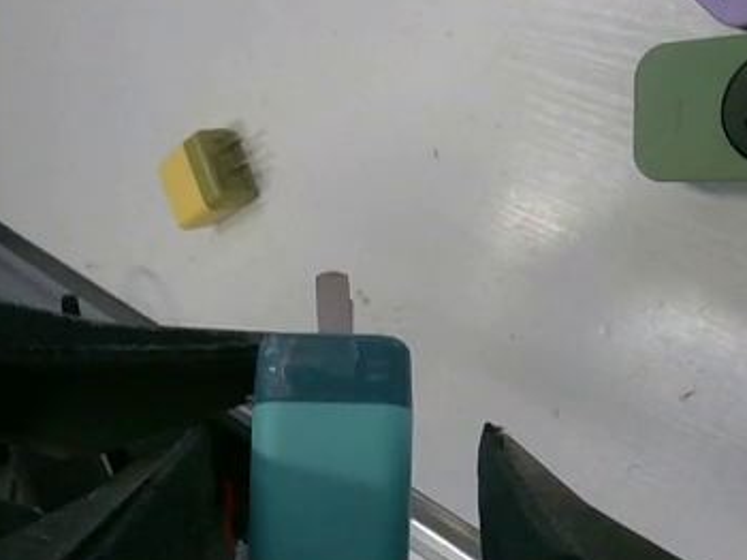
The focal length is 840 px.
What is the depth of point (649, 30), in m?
0.30
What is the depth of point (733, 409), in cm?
31.5
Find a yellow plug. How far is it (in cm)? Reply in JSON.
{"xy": [210, 180], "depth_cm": 43.8}
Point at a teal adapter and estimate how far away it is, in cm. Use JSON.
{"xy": [334, 394], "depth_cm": 13.8}
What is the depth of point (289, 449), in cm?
13.6
